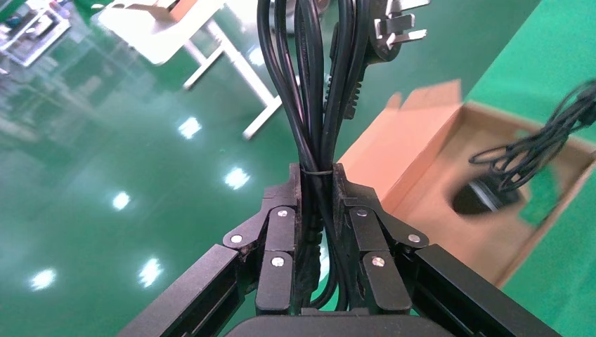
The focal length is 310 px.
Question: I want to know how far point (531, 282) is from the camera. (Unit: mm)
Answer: 357

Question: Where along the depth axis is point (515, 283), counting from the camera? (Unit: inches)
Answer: 14.3

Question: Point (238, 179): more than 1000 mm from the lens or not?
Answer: Yes.

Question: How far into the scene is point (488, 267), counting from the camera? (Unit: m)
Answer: 0.364

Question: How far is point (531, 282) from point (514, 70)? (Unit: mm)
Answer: 330

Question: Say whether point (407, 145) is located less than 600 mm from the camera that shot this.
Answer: Yes.

